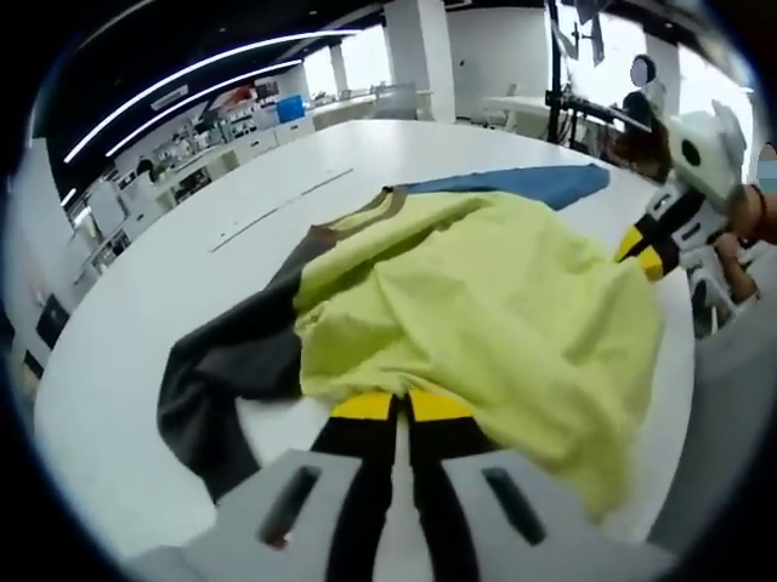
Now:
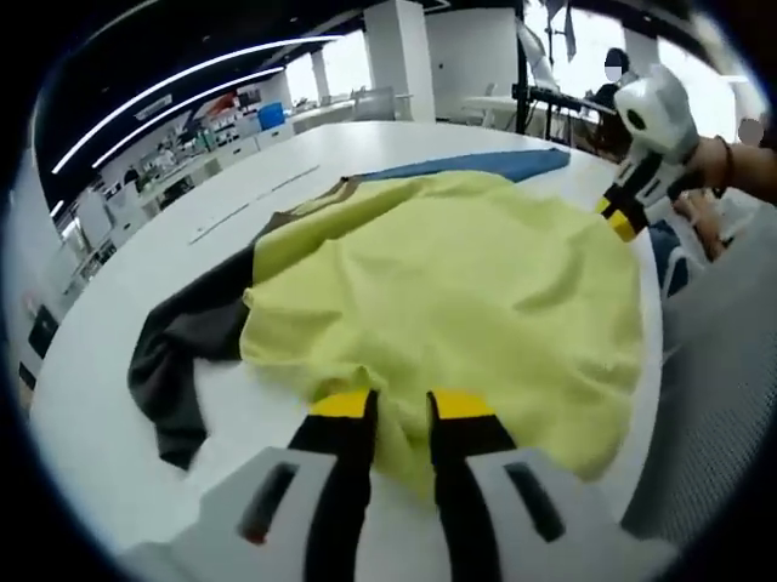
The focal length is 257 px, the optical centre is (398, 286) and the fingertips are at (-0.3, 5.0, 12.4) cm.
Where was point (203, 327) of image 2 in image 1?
[246, 366]
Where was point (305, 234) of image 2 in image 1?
[357, 256]
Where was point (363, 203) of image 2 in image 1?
[417, 222]
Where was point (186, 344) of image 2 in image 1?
[225, 383]
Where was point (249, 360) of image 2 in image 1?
[310, 394]
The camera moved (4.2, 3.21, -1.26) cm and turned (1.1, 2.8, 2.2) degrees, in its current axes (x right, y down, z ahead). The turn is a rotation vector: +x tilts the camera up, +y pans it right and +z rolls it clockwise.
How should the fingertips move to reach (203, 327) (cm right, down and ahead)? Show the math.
Same point in image 1: (246, 366)
Lens distortion: too large to triangulate
Depth ≈ 16.3 cm
Right of the camera ≈ -16.0 cm
Down from the camera ≈ 3.4 cm
From the fingertips = (right, down, depth) - fingertips = (-16.0, 3.4, 16.3) - (-0.3, 5.0, 12.4) = (-15.7, -1.6, 3.9) cm
If I closed now, would that point be between the fingertips? no
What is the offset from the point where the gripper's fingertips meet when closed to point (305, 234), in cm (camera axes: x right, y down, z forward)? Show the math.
Same point in image 1: (357, 256)
Lens distortion: too large to triangulate
Depth ≈ 23.4 cm
Right of the camera ≈ -9.1 cm
Down from the camera ≈ -5.0 cm
From the fingertips = (right, down, depth) - fingertips = (-9.1, -5.0, 23.4) - (-0.3, 5.0, 12.4) = (-8.8, -10.0, 11.0) cm
If I closed now, would that point be between the fingertips? no
